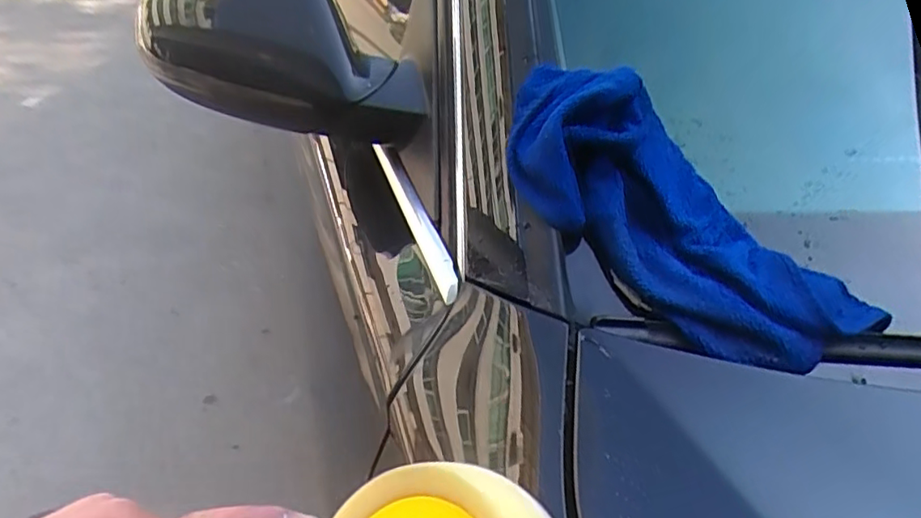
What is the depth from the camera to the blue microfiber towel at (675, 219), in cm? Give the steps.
Opposite edges: (523, 81), (820, 361)
Physical size across the view ≈ 25.8 cm
Size in the image = √((820 - 523)² + (361 - 81)²) = 408 px
Focal length ≈ 610 px
Depth = focal length · physical size / size in the image = 610 · 25.8 / 408 = 38.6 cm
